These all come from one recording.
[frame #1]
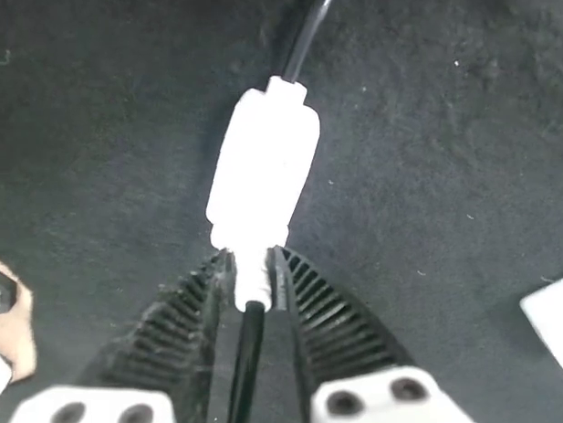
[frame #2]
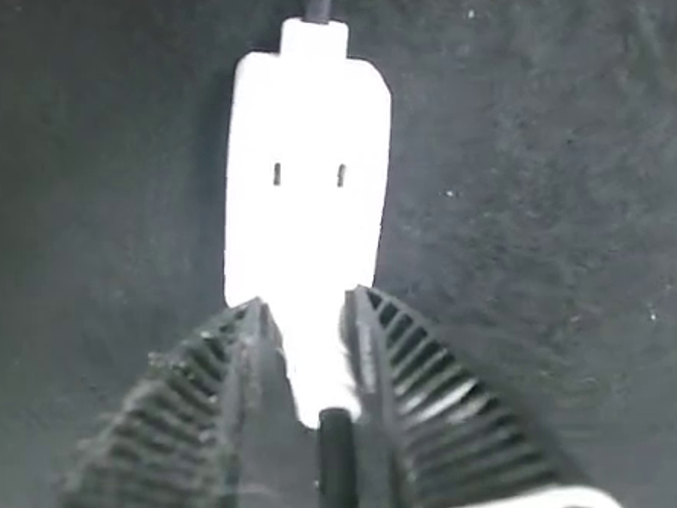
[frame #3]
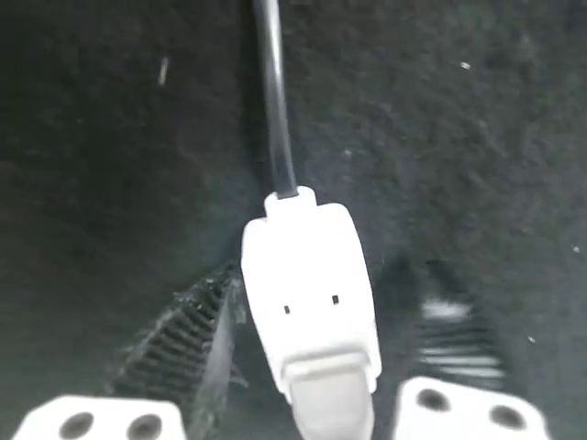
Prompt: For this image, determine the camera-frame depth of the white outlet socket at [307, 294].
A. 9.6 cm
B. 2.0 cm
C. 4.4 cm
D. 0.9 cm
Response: A.

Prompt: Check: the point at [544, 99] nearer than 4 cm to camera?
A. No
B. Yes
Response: A.

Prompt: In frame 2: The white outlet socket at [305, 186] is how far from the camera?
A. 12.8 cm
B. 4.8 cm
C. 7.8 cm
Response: A.

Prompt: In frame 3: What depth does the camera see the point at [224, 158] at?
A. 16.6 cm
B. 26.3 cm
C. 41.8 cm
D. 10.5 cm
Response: D.

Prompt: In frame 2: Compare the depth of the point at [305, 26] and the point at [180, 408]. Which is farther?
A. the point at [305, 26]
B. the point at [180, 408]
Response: A.

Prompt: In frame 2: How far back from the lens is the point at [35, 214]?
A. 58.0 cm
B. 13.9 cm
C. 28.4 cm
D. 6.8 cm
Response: B.

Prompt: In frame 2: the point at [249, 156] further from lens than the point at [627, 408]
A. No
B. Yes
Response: A.

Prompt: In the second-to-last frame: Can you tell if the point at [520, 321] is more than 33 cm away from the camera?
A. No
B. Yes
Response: A.

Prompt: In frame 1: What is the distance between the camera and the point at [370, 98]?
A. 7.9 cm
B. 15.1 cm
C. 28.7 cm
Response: B.

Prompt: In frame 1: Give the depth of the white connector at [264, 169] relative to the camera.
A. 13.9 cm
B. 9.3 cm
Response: A.

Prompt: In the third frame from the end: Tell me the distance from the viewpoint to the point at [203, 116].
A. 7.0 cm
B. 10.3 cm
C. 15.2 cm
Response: C.

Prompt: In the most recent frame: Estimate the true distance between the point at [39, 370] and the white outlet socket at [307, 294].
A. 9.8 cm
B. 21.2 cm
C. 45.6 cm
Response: A.

